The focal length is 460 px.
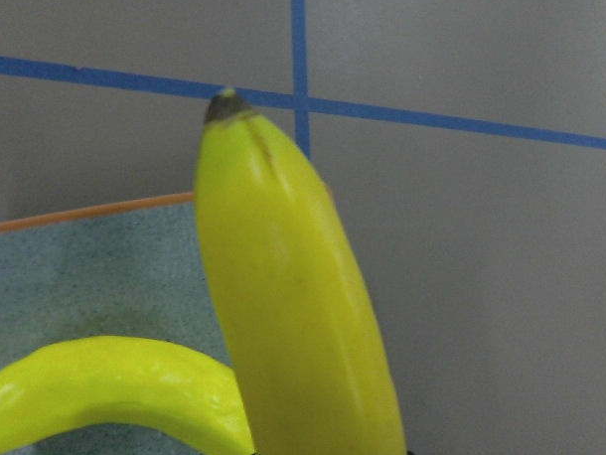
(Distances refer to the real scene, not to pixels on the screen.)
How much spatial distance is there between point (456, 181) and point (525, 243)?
8.2cm

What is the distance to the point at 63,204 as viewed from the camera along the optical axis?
0.822 feet

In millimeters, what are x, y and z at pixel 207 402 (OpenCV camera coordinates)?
(-42, 76, 200)

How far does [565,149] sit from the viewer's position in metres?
0.411

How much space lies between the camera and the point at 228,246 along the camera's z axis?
121 millimetres

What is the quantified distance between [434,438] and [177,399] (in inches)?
8.14

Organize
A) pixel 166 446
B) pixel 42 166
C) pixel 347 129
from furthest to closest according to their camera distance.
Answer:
pixel 347 129 → pixel 42 166 → pixel 166 446

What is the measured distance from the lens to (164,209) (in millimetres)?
217

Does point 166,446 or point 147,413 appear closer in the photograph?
point 147,413

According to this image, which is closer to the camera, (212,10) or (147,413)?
(147,413)

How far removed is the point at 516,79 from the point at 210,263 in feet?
1.210

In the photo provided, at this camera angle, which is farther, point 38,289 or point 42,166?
point 42,166

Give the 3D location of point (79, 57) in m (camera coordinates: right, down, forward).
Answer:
(-0.128, -0.098, 0.263)

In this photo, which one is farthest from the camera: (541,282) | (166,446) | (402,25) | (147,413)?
(541,282)

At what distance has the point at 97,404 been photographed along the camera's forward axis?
188 millimetres

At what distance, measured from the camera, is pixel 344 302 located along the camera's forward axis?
0.395ft

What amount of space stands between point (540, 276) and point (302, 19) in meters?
0.277

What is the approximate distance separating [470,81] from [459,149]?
6.0cm

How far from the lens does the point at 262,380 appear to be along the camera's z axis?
4.63 inches

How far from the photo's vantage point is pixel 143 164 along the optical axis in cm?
26.9

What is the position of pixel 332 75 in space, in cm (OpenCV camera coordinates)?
(2.1, -10.7, 32.7)

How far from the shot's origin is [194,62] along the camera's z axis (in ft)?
0.947

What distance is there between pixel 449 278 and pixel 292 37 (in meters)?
0.208
